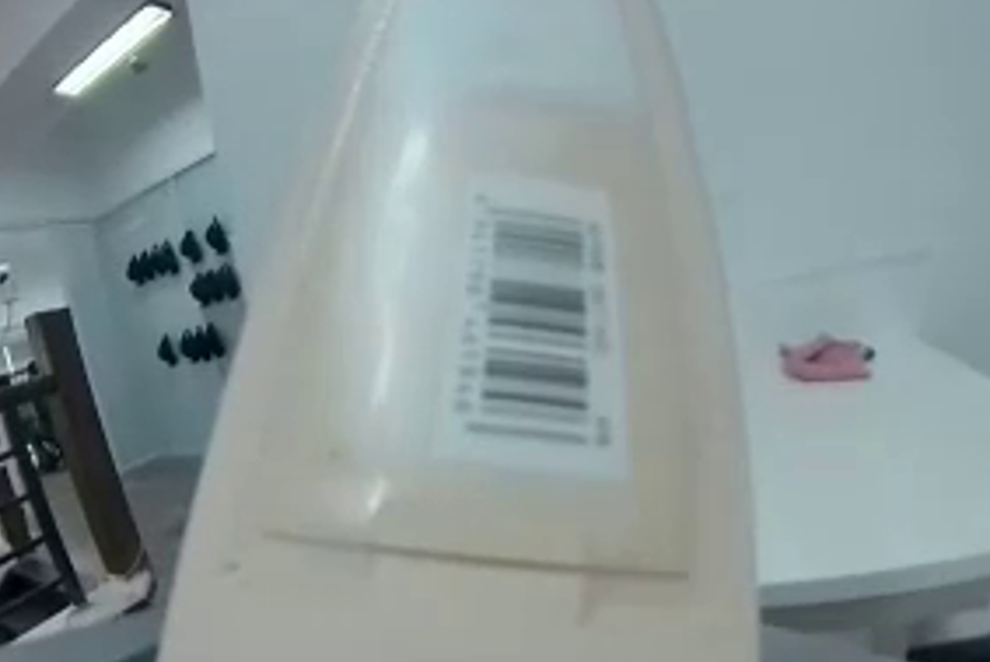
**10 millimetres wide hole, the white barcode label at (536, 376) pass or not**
no

